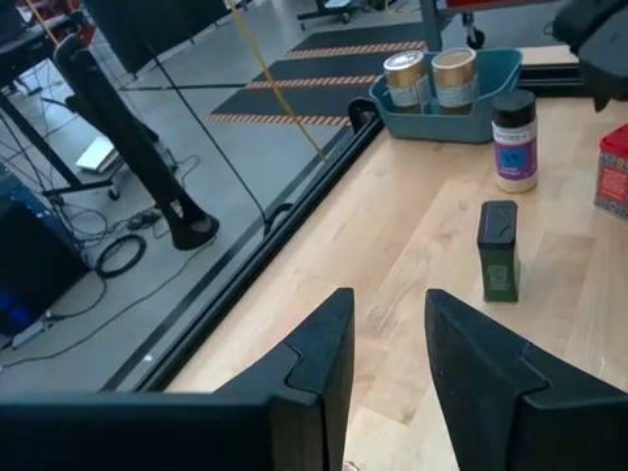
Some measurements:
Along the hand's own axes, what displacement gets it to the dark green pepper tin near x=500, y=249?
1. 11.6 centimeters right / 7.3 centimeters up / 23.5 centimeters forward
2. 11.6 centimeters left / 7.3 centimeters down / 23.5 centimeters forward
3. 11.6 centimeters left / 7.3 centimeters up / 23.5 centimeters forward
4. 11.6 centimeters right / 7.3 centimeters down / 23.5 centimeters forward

4

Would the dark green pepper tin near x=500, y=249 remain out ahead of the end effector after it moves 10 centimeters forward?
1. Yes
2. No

1

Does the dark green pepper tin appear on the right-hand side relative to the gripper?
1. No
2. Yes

2

